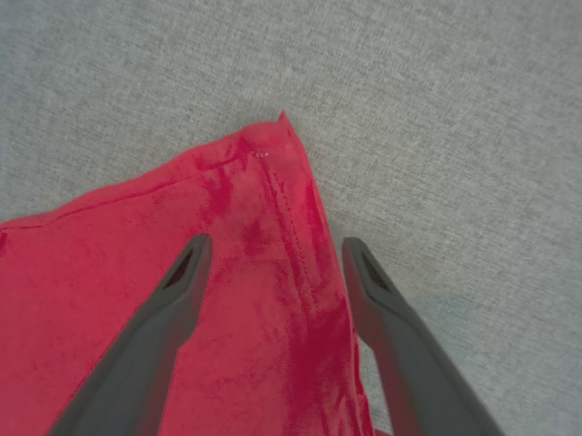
Input: Where along the depth axis is the point at (16, 351), counting from the camera? Use a full sentence.
Output: Seen from the camera, the point at (16, 351) lies at a depth of 129 mm.
Input: How far is the point at (228, 340) from me, looking through this camera? Use a full sentence.
Output: The camera sees the point at (228, 340) at a depth of 134 mm.
Input: Work out how far the point at (513, 153) is from the camera's viewpoint. Use a full sentence.
Output: The point at (513, 153) has a depth from the camera of 134 mm.
Input: At what distance from the camera does the point at (2, 108) appear? Use a full sentence.
Output: Judging by eye, the point at (2, 108) is 123 mm from the camera.
Input: Tell me the distance from the viewpoint to the point at (200, 35). Use a full sentence.
Output: The point at (200, 35) is at a depth of 122 mm.
Input: Are the camera and the point at (211, 185) separated by more than 52 mm? (yes/no)
Output: Yes
Input: Taking 300 mm as the threshold, is the point at (307, 66) beyond it from the camera? (yes/no)
Output: No
Input: Measure how far the point at (211, 185) and the point at (2, 108) are from each other. Use a full sentence.
Output: Taking depth into account, the point at (211, 185) and the point at (2, 108) are 95 mm apart.
